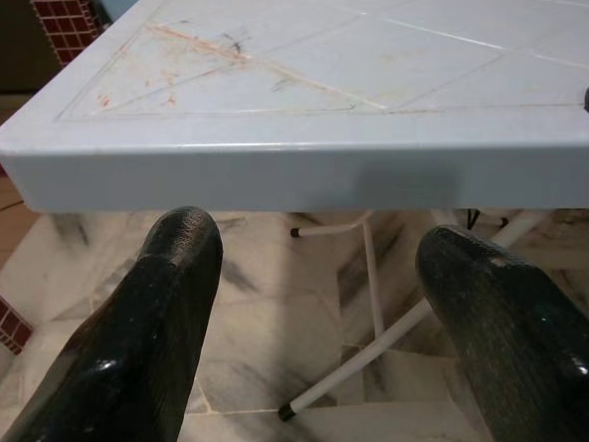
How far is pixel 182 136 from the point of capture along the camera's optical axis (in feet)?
0.656

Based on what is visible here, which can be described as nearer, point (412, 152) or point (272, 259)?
point (412, 152)

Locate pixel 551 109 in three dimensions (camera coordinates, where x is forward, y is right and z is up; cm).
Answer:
(20.0, 12.9, 5.6)

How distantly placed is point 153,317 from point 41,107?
22.7 cm

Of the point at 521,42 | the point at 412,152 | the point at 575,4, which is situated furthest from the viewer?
the point at 575,4

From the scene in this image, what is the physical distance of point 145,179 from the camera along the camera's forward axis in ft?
0.674

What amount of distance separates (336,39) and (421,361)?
73.8 cm

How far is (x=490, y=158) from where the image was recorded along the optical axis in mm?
185

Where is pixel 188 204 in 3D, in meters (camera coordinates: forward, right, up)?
(0.213, -0.057, 0.009)

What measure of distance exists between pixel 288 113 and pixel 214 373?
0.766 metres

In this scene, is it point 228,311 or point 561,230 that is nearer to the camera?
point 228,311

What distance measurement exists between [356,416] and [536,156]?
2.426ft

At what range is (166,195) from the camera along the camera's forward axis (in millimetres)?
211

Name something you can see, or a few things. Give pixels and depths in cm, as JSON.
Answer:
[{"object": "white table leg", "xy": [375, 341], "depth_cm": 76.4}]

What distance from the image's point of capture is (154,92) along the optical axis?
0.776 feet

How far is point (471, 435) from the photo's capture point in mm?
776

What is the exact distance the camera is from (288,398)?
2.678 ft

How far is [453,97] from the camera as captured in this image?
214 mm
